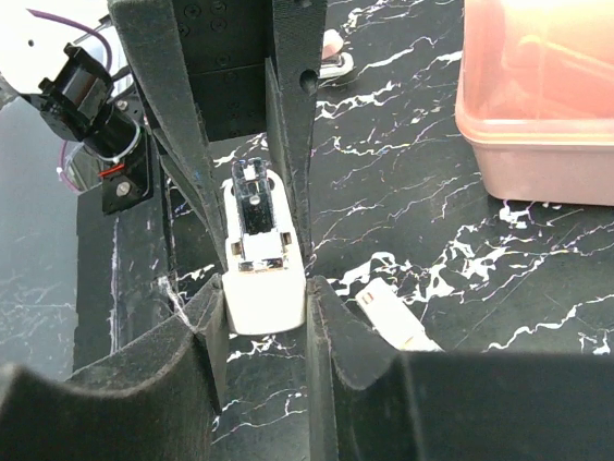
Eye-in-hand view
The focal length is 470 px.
Q1. Is the distance from the camera to pixel <426, 102> smaller than the distance from the camera to the stapler at <263, 279>?
A1. No.

Q2. how far away is the stapler at <263, 279> from pixel <220, 455>
Roughly is fine. Don't use digits.
A2. Thirty-two centimetres.

Q3. which of pixel <220, 455> and pixel <133, 199> does the camera see from farther away
A3. Pixel <133, 199>.

Q4. Find which of pixel <514, 313> and pixel <426, 202> lies farther from the camera.
A4. Pixel <426, 202>.

